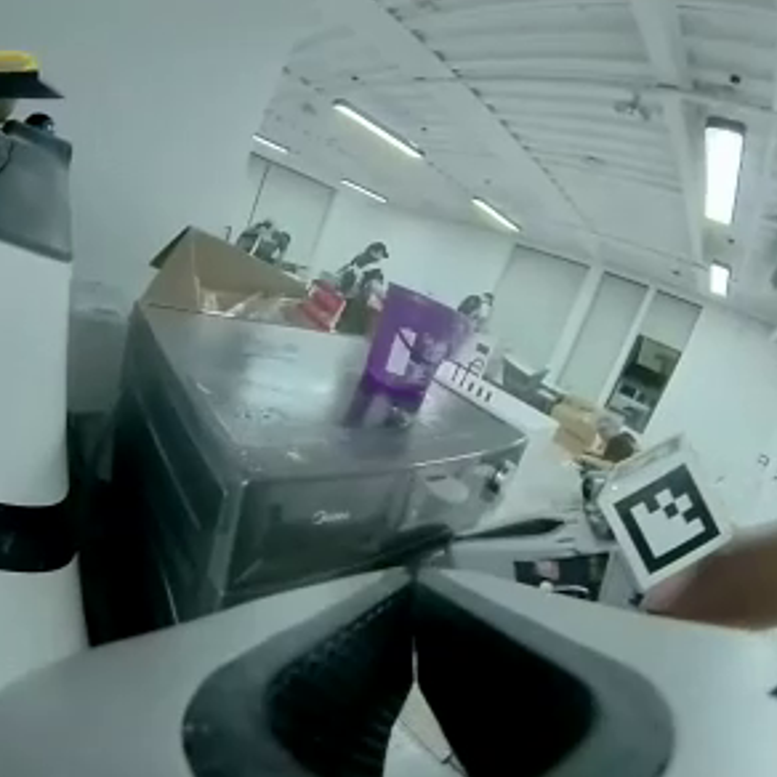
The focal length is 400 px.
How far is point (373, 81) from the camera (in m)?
3.320
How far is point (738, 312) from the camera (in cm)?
407.6
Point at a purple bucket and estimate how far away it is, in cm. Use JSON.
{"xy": [413, 339], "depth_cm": 72.2}
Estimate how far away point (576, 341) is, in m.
4.832
